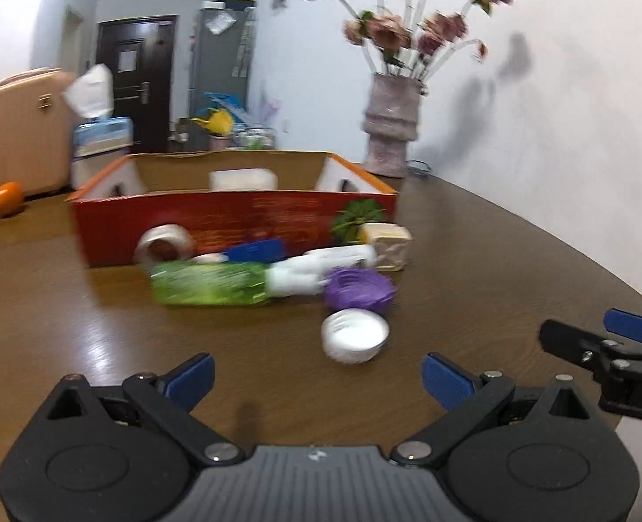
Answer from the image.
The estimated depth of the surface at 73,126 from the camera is 43.5 centimetres.
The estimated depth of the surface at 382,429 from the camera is 16.4 centimetres.
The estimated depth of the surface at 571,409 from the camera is 6.9 centimetres.
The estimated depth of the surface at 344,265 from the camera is 28.8 centimetres.
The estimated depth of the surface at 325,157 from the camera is 51.8 centimetres.
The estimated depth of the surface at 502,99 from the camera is 61.1 centimetres.
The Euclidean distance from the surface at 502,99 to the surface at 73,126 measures 89.4 centimetres.
